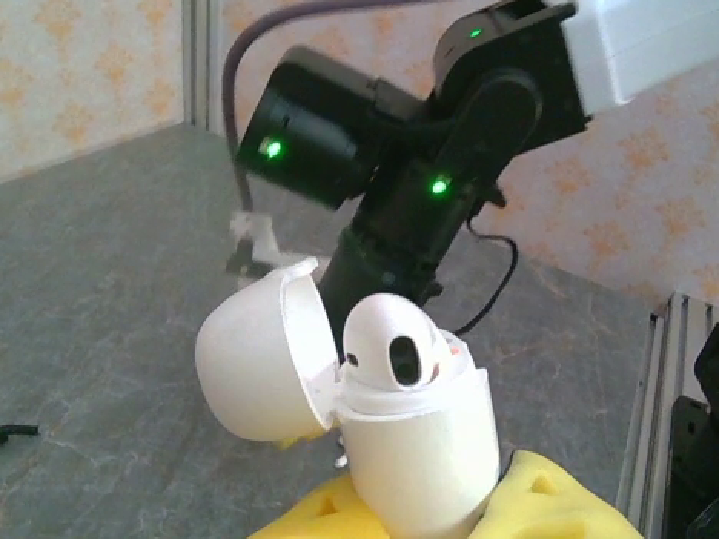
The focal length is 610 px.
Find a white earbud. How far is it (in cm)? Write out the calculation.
Pixel: (397, 350)
Edge pixels: (343, 342), (446, 342)
Apparent size = 446 − 343 = 103 px
Actual size ≈ 1.3 cm
Depth = focal length × actual size ÷ apparent size = 610 × 1.3 ÷ 103 = 7.7 cm
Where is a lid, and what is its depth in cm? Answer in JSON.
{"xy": [265, 346], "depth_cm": 7.2}
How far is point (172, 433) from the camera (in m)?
0.438
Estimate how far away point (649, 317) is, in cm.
71.4
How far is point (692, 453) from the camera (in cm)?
49.6
